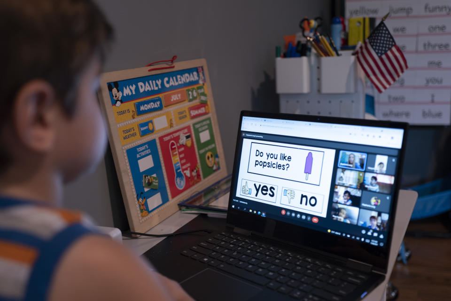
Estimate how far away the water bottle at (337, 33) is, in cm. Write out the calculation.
Edge pixels: (337, 16), (337, 50)
Real span parallel to the image plane ~ 13.4 cm
Apparent span = 50 - 16 = 34 px
Focal length ~ 400 px
Depth = focal length * real span / apparent span = 400 * 13.4 / 34 = 157.6 cm
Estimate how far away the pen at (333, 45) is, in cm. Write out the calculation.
Edge pixels: (328, 36), (338, 56)
Real span parallel to the image plane ~ 8.1 cm
Apparent span = sqrt((338 - 328)**2 + (56 - 36)**2) = 22 px
Depth = focal length * real span / apparent span = 400 * 8.1 / 22 = 147.3 cm
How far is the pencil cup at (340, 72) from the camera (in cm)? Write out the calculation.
Edge pixels: (337, 56), (337, 94)
Real span parallel to the image plane ~ 13.5 cm
Apparent span = 94 - 56 = 38 px
Depth = focal length * real span / apparent span = 400 * 13.5 / 38 = 142.1 cm
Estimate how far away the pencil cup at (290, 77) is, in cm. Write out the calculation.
Edge pixels: (293, 57), (293, 94)
Real span parallel to the image plane ~ 13.6 cm
Apparent span = 94 - 57 = 37 px
Depth = focal length * real span / apparent span = 400 * 13.6 / 37 = 147.0 cm
